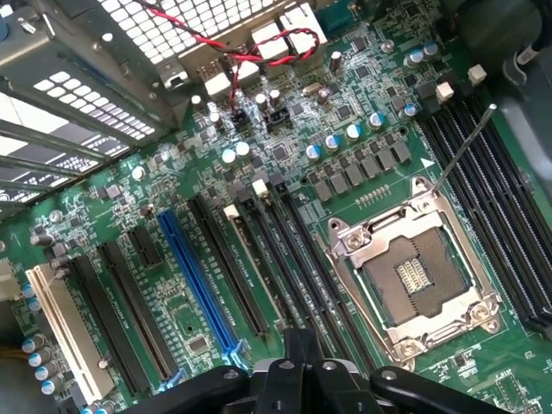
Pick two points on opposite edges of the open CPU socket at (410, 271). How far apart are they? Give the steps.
Real size ≈ 8.3 cm
Opposite edges: (382, 214), (445, 341)
Size in the image = √((445 - 382)² + (341 - 214)²) = 142 px
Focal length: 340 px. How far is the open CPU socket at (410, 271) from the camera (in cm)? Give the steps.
Depth = focal length · real size / size in the image = 340 · 8.3 / 142 = 19.9 cm
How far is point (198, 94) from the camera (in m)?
0.207
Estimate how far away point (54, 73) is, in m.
0.114
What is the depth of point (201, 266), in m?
0.207
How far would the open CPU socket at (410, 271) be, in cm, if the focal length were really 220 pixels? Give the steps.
Depth = focal length · real size / size in the image = 220 · 8.3 / 142 = 12.9 cm
